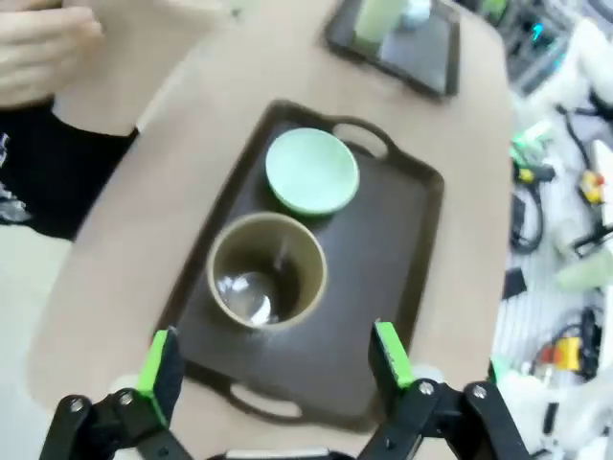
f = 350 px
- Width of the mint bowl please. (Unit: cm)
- 12 cm
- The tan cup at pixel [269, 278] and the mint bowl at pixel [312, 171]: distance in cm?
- 14 cm
